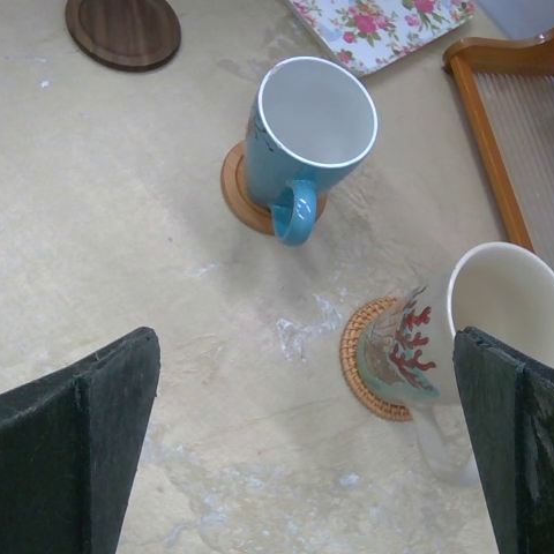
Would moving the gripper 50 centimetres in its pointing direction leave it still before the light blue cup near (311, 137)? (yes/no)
No.
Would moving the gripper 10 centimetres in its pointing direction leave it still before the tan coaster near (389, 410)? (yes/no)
No.
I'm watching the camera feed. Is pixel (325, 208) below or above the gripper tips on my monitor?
In the image, pixel (325, 208) is above the gripper tips.
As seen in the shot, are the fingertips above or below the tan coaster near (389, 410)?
The fingertips appear above the tan coaster near (389, 410) in the shot.
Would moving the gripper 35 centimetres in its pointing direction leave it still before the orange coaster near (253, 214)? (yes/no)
No.
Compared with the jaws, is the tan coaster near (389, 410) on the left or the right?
For the tan coaster near (389, 410), it's right.
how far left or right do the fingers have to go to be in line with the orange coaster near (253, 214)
For the orange coaster near (253, 214): 4.4 centimetres left.
